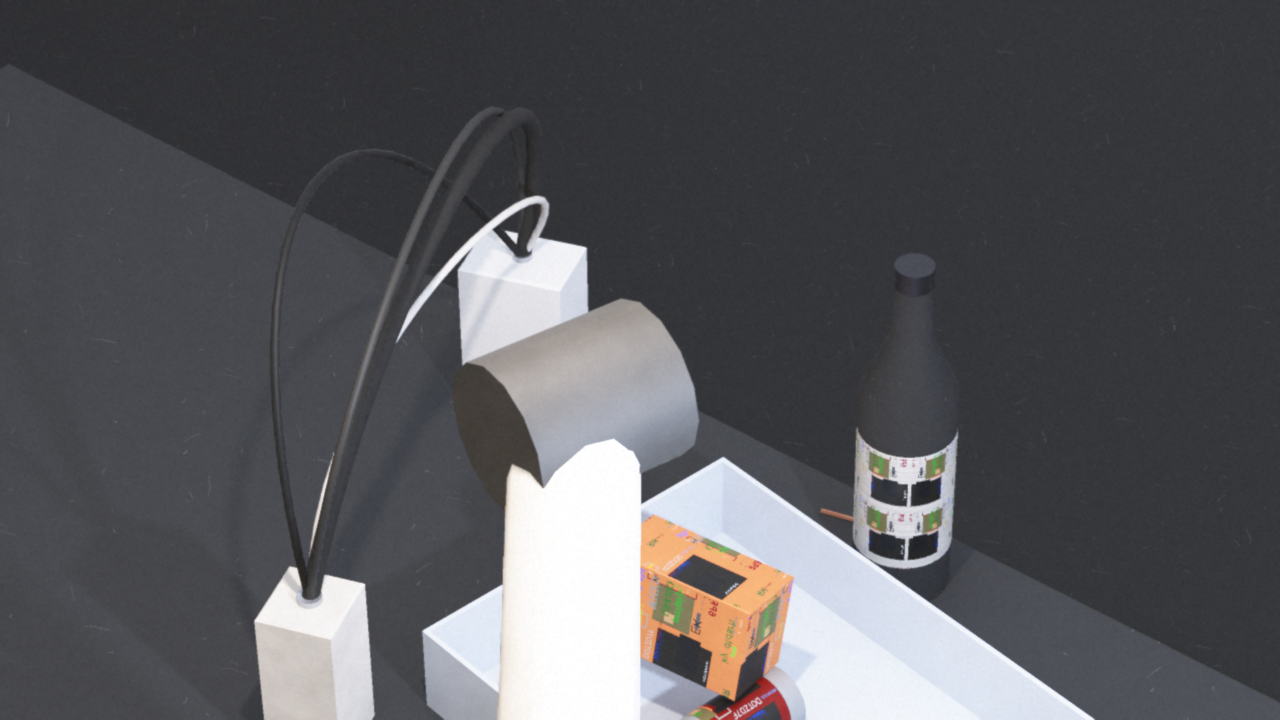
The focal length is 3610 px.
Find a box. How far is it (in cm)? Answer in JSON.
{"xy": [708, 609], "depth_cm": 259.8}
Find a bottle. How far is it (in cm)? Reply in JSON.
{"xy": [907, 442], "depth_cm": 268.7}
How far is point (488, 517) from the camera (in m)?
2.88
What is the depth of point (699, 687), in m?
2.72
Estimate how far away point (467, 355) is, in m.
2.95
